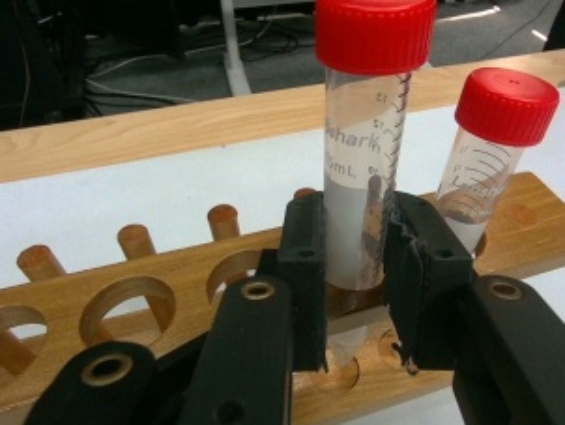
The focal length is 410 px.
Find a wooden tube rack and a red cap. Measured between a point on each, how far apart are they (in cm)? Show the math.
Wooden tube rack: at (532, 236), depth ≈ 12.2 cm
Red cap: at (375, 21), depth ≈ 6.0 cm
Offset across the image ≈ 6.7 cm
Depth offset = 12.2 - 6.0 = 6.2 cm
Distance = √(offset across the image² + depth offset²) = √(6.7² + 6.2²) = 9.1 cm
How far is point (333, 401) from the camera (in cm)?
15.7
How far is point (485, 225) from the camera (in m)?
0.12
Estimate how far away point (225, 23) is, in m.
1.45
